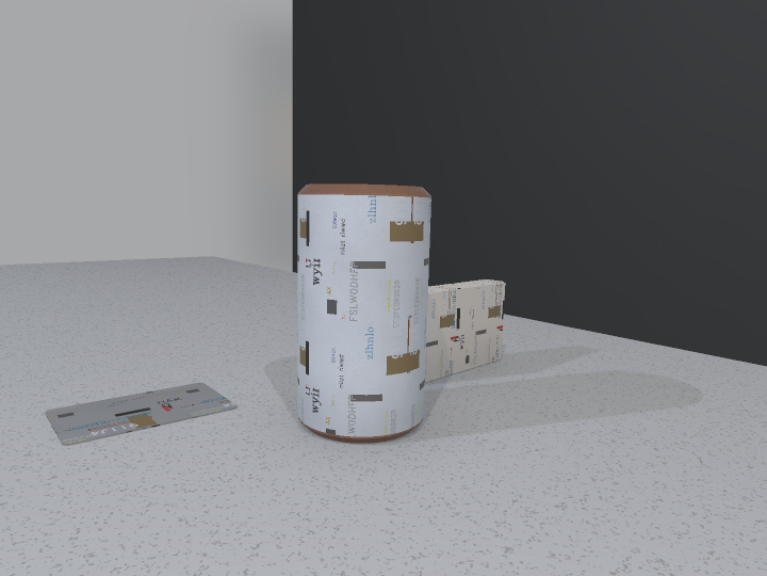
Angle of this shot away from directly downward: 82°
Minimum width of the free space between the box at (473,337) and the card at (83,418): 4.2 inches
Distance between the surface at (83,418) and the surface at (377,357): 6.2 inches
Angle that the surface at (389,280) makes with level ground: 90°
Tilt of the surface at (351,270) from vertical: 0°
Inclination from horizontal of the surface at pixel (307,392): 90°
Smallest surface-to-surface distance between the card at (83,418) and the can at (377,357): 1.5 inches
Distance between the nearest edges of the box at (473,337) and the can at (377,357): 1.4 inches
